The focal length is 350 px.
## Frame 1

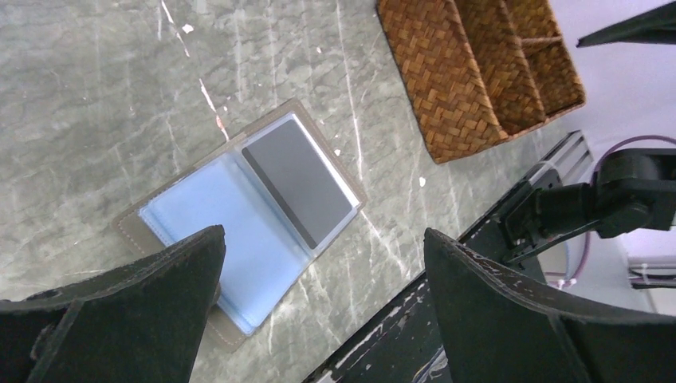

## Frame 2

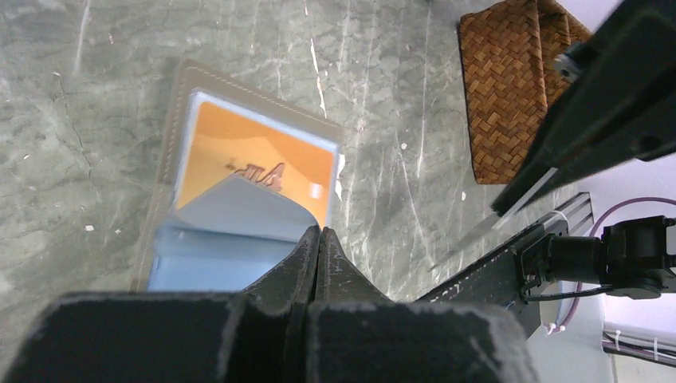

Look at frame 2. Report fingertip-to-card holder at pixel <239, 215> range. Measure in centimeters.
7

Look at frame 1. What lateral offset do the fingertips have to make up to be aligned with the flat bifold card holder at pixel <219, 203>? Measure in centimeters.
left by 7

